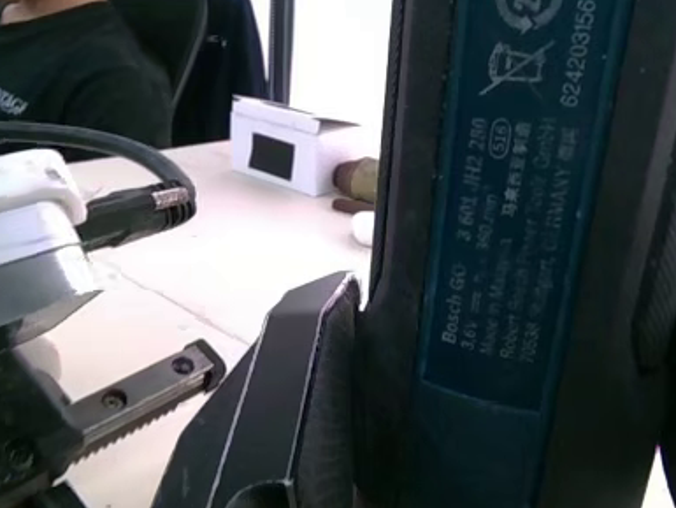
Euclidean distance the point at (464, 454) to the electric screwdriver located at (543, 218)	29 mm
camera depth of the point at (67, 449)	144 mm
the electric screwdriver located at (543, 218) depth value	64 mm
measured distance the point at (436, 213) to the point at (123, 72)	934 mm
